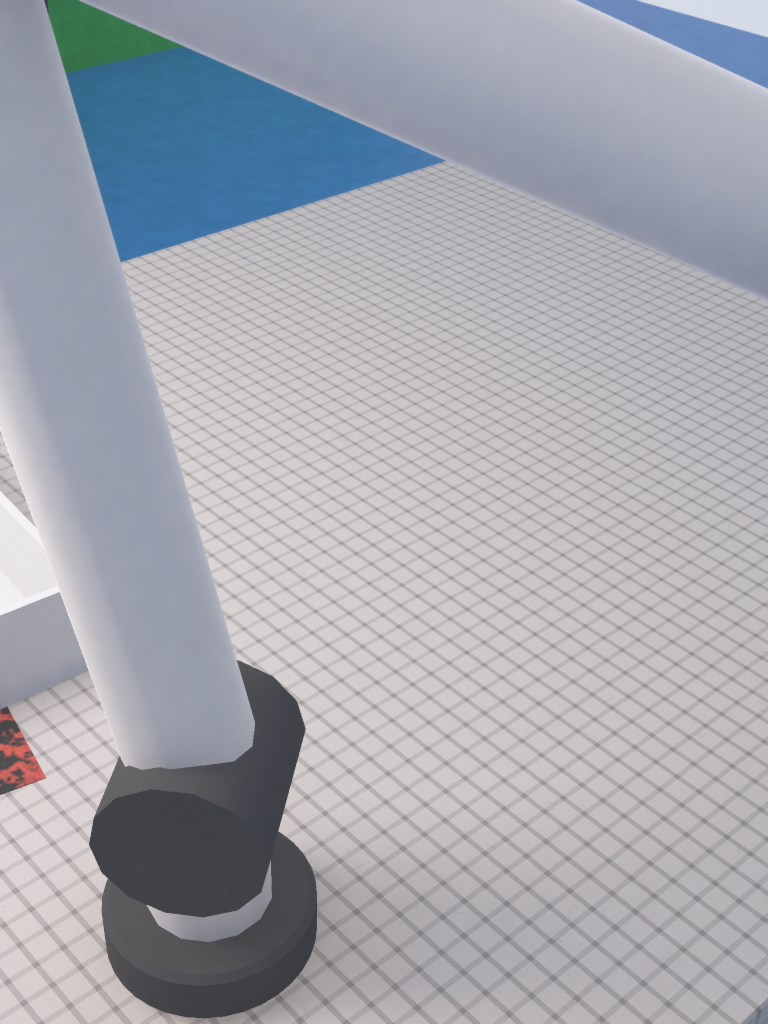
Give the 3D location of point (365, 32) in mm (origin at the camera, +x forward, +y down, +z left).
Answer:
(471, -161, 6)

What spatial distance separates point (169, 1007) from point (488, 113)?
0.494 meters

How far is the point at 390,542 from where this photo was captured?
1.099m

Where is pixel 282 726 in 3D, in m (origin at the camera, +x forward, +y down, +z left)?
(0.725, 0.111, 0.052)

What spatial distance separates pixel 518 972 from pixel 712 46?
15.733 feet

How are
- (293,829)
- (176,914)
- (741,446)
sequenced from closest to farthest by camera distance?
(176,914), (293,829), (741,446)

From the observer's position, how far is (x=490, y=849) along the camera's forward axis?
0.844 m

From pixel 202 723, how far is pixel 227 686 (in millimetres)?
21

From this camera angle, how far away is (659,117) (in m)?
0.483

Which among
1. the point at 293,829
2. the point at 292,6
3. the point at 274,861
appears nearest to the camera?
the point at 292,6

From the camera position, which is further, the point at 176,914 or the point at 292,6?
the point at 176,914

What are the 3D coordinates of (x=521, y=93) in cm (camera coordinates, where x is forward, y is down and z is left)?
(47.9, -14.2, -4.7)

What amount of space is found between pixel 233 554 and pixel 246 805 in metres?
0.427

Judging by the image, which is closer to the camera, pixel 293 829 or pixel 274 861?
pixel 274 861

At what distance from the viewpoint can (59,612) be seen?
36.38 inches

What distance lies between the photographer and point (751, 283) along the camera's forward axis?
520 millimetres

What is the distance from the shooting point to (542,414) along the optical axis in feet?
4.157

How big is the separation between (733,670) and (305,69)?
62.8 centimetres

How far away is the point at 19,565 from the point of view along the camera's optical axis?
101.1 cm

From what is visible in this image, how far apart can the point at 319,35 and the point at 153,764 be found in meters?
0.355

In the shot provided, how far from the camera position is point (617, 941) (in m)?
0.791

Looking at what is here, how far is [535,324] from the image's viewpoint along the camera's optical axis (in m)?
1.413
